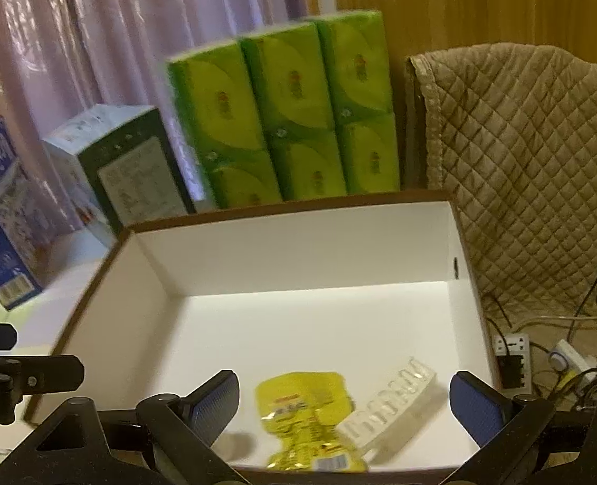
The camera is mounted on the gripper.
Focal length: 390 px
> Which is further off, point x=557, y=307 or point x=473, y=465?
Point x=557, y=307.
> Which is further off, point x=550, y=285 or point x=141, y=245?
Point x=550, y=285.
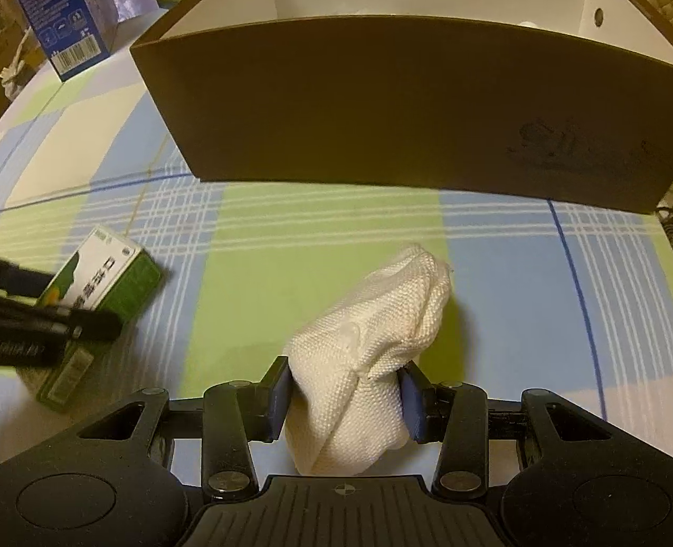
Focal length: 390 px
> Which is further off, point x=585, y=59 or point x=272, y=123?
Point x=272, y=123.
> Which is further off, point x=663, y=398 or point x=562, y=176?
Point x=562, y=176.
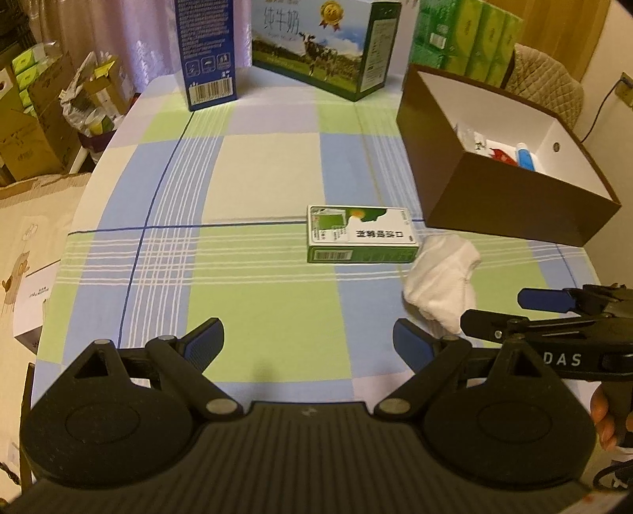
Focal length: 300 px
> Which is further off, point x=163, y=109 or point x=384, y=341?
Point x=163, y=109.
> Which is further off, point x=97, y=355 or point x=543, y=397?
Point x=97, y=355.
